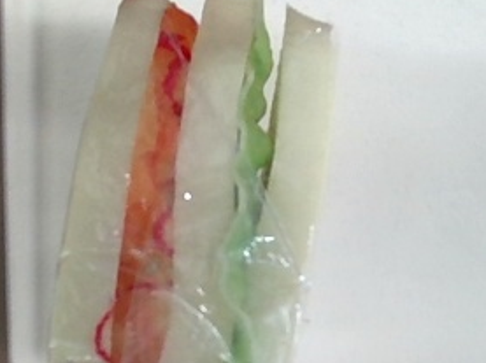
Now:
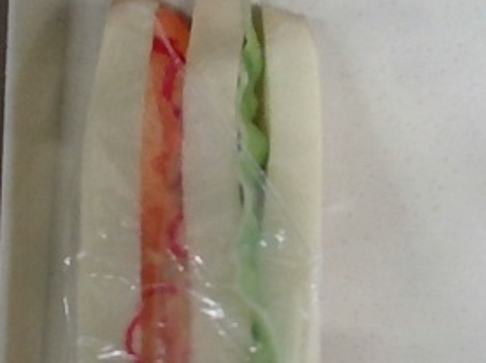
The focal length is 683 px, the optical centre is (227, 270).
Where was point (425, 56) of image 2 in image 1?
out of view
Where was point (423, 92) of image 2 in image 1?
out of view
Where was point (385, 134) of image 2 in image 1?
out of view
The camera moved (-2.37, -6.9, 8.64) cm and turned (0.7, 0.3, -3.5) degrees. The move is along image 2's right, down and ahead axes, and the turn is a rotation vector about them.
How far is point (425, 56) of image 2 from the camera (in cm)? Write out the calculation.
Same point in image 1: out of view, so can't triangulate
Depth ≈ 16.4 cm
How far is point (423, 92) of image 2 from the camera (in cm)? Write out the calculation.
Same point in image 1: out of view, so can't triangulate
Depth ≈ 16.7 cm
